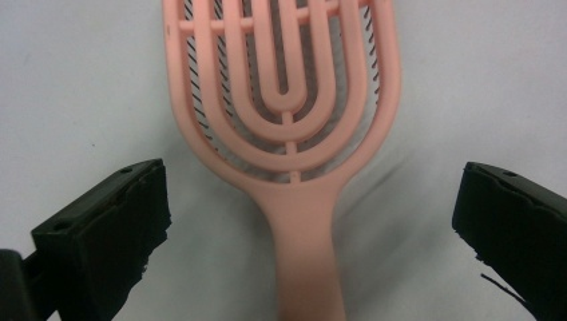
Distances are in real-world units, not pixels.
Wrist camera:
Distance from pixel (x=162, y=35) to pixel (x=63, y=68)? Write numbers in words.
fifty-five millimetres
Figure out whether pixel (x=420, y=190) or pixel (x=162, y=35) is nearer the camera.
pixel (x=420, y=190)
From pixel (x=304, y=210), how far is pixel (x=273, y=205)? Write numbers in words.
eleven millimetres
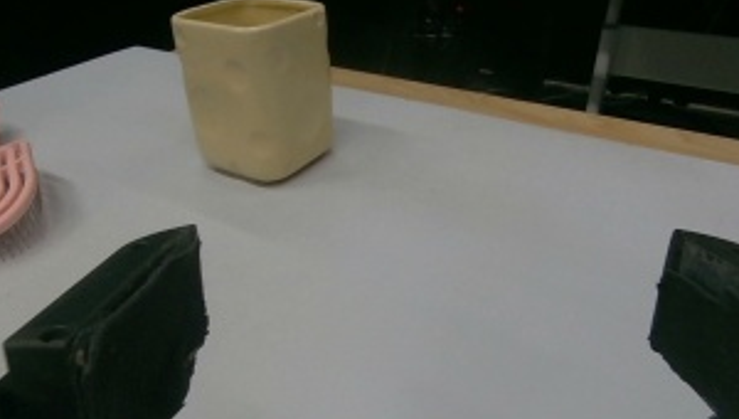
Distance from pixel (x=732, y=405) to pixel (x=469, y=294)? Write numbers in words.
two hundred seven millimetres
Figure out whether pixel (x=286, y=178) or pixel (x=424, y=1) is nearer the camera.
pixel (x=286, y=178)
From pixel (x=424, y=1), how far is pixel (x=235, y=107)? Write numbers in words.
one thousand five hundred forty-four millimetres
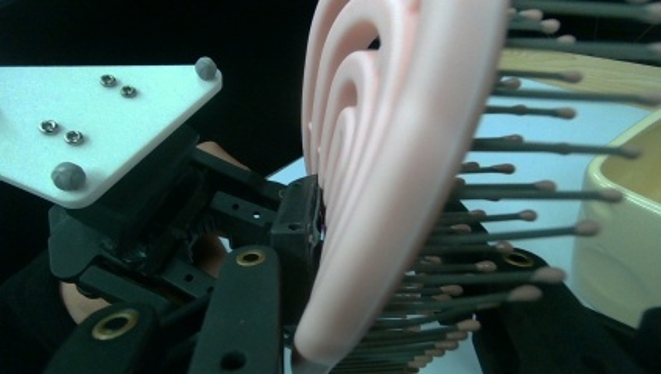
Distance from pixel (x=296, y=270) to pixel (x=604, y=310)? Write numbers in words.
two hundred twenty millimetres
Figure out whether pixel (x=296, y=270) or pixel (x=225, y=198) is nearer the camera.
pixel (x=296, y=270)
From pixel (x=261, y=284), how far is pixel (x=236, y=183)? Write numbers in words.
one hundred two millimetres
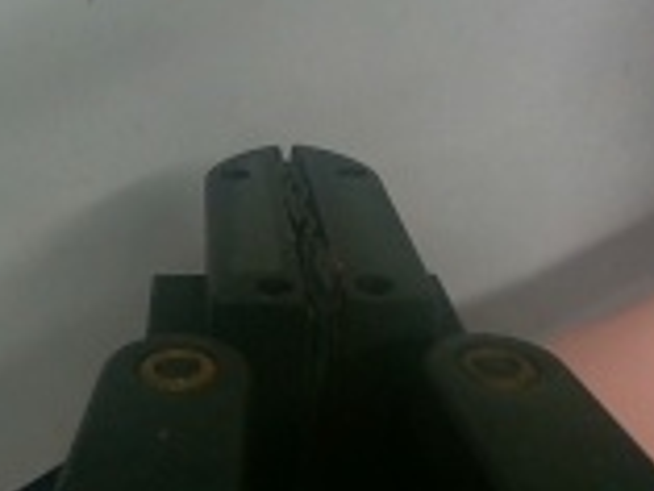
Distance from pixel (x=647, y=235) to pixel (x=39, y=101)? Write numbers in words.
eighty-four millimetres
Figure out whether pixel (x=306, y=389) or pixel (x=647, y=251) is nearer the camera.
pixel (x=306, y=389)
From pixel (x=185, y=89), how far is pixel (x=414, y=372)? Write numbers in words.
sixty-four millimetres
